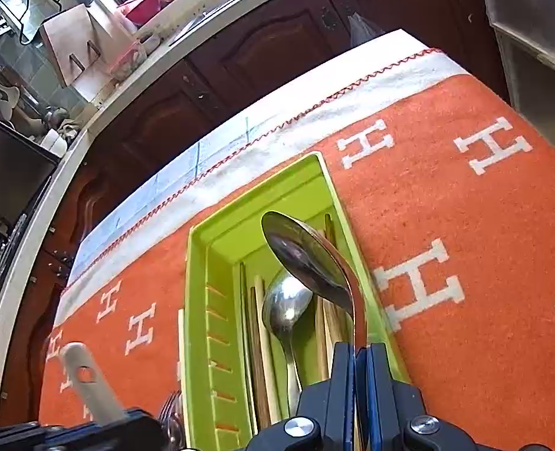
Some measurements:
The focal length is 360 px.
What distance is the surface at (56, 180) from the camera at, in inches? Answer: 29.3 inches
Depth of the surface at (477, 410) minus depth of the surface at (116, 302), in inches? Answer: -10.5 inches
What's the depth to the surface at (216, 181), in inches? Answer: 16.1 inches
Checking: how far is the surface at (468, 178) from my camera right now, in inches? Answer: 8.5 inches
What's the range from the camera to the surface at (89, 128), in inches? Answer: 35.9 inches
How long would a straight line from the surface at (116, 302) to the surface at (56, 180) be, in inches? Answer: 20.6 inches
